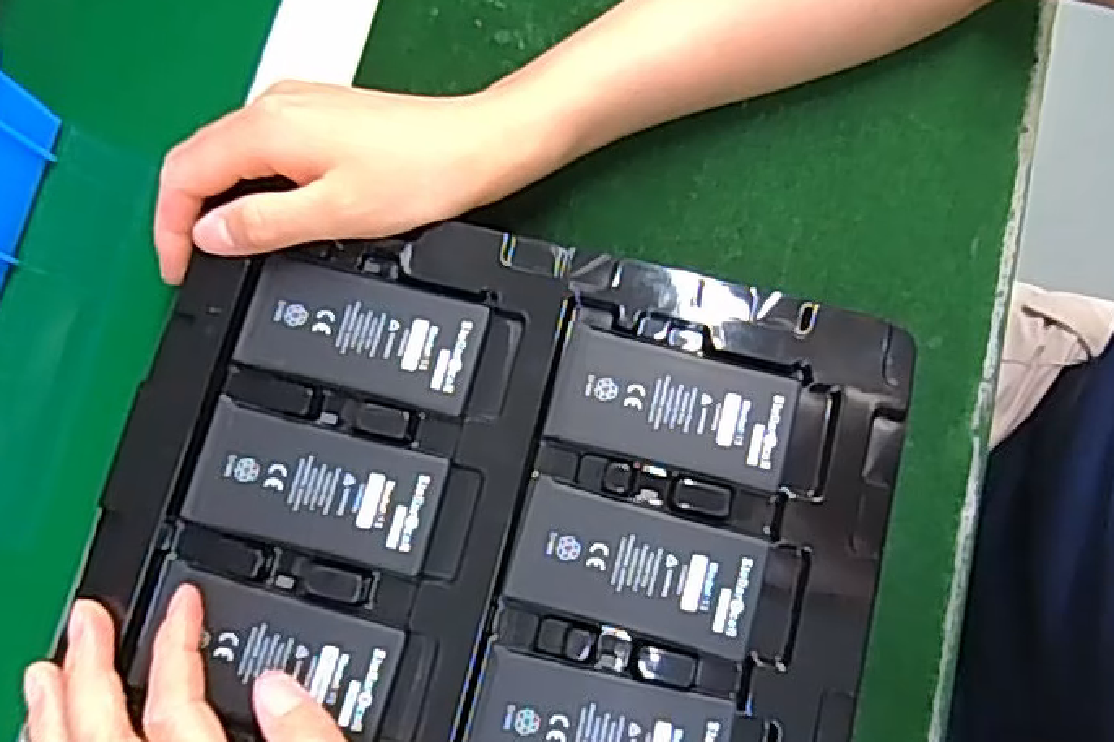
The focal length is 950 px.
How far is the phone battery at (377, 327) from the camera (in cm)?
35.5
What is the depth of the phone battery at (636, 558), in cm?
33.8
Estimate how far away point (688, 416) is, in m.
0.349
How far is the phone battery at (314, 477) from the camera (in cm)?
34.3
